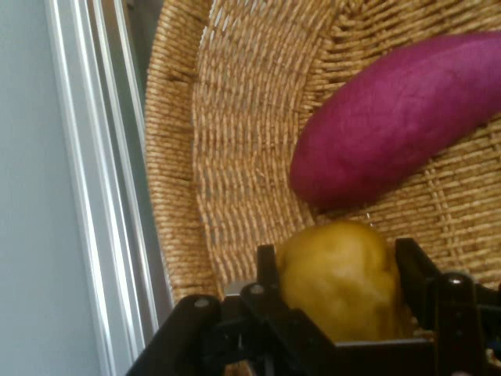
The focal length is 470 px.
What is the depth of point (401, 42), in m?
0.22
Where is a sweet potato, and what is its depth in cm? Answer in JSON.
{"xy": [399, 117], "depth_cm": 18.0}
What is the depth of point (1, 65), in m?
0.45
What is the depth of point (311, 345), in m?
0.10
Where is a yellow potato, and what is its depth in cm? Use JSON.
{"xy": [340, 286], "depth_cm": 16.0}
